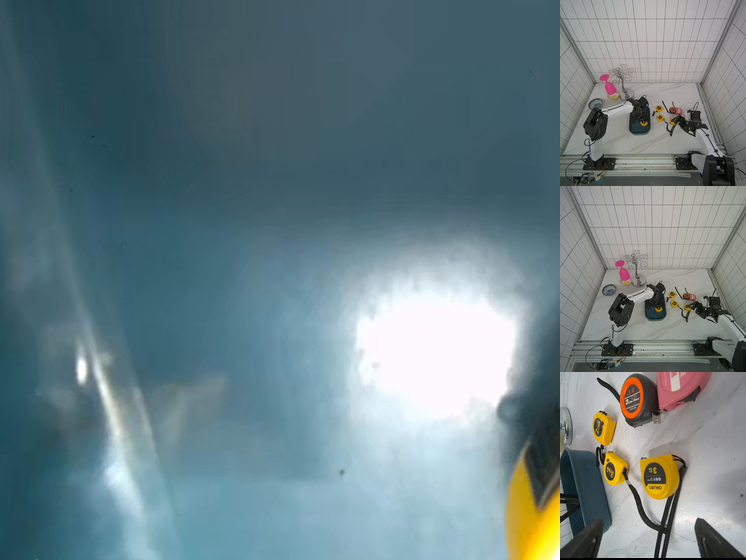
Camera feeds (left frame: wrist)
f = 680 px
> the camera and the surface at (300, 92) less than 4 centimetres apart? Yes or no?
no
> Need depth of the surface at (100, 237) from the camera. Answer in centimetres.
Maybe 10.8 centimetres.
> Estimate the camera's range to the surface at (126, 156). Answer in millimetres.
Its depth is about 102 millimetres.
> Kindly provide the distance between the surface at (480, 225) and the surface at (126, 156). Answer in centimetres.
Just about 4.7 centimetres.
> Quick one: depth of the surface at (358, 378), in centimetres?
Depth: 11.0 centimetres.
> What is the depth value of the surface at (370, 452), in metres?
0.116 metres or so.
